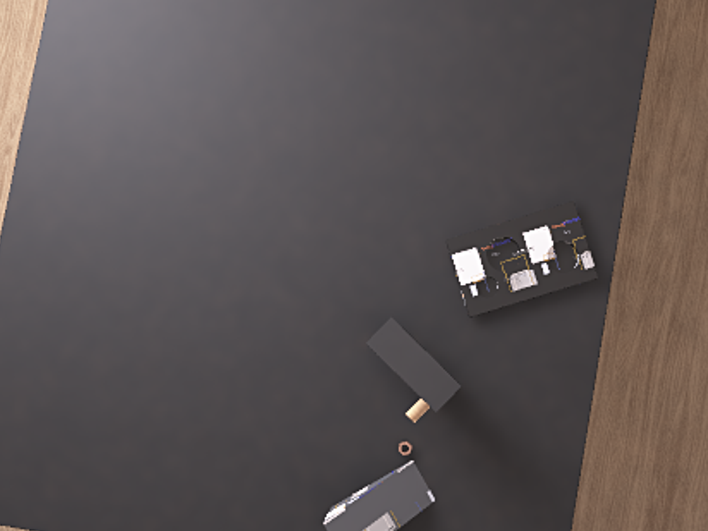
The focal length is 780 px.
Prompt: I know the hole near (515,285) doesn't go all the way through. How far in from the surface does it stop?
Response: about 4 mm

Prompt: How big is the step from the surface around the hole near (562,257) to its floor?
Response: about 8 mm

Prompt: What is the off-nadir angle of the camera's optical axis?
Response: about 7°

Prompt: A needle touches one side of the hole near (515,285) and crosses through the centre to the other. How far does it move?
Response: about 18 mm

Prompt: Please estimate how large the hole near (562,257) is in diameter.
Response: about 43 mm

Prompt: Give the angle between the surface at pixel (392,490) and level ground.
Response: about 36°

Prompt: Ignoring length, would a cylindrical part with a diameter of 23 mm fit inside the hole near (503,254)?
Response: yes

